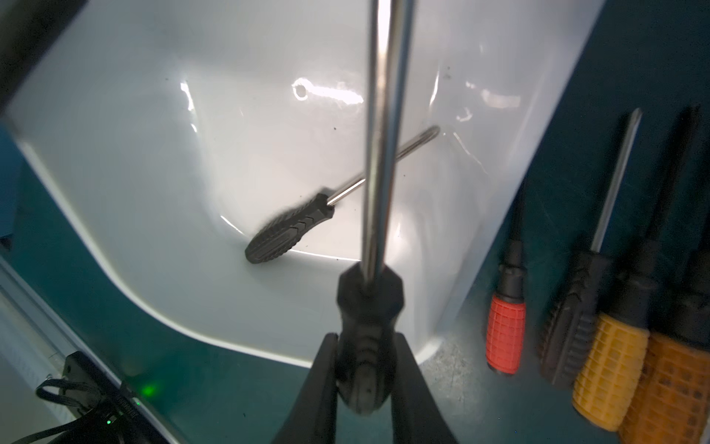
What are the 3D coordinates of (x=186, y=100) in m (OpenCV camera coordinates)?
(-0.096, -0.062, 0.142)

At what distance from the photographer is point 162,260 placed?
0.136 meters

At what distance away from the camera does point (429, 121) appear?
13.6 cm

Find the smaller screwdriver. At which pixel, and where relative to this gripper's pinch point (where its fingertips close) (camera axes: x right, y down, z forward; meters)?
(292,226), offset (-0.042, -0.045, 0.057)

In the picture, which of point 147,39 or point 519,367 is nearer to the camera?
point 147,39

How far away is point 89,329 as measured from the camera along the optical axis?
0.292m

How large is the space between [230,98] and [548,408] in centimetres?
26.1

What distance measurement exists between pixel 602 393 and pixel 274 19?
243 mm

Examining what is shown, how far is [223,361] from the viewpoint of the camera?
0.764 feet

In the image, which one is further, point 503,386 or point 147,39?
point 503,386

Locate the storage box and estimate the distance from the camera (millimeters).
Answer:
[154, 135], 133 millimeters

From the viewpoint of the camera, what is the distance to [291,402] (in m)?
0.214

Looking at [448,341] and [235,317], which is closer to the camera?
[235,317]

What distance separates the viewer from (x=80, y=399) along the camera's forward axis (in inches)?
10.80

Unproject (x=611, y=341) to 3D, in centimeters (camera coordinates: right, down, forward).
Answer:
(13.3, 6.0, 12.7)

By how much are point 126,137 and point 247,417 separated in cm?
23.9

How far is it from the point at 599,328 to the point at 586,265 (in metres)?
0.032

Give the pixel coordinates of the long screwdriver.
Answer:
[378,172]

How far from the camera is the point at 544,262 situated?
0.147 meters

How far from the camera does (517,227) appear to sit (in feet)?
0.487
